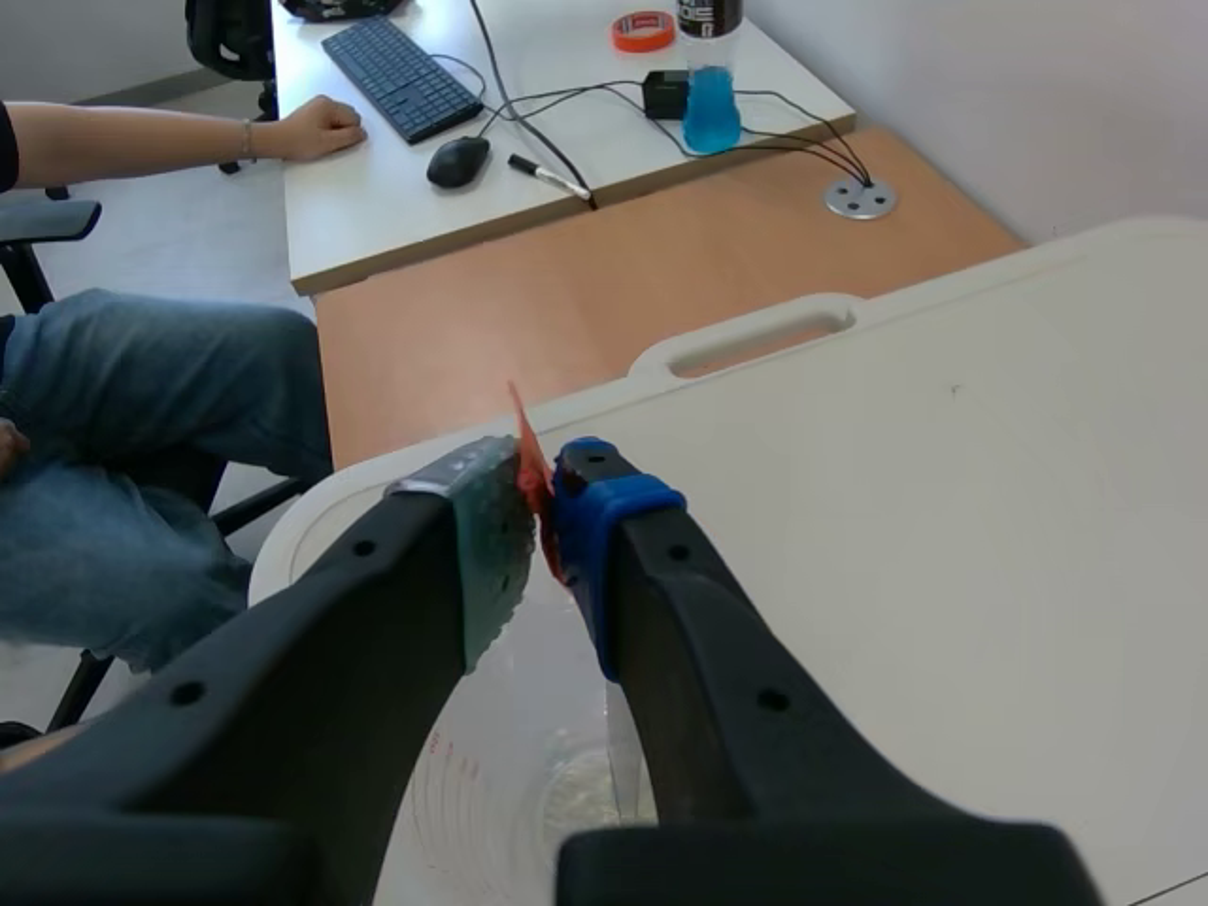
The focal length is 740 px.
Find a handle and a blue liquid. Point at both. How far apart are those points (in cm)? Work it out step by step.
Handle: pixel (757, 335), depth ≈ 40.0 cm
Blue liquid: pixel (710, 123), depth ≈ 85.6 cm
Gap across the image ≈ 31.9 cm
Depth gap = 85.6 - 40.0 = 45.6 cm
Total distance = sqrt(gap across the image^2 + depth gap^2) = sqrt(31.9^2 + 45.6^2) = 55.7 cm
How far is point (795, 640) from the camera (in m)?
0.288
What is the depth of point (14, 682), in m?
1.363
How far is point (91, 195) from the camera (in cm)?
248.1
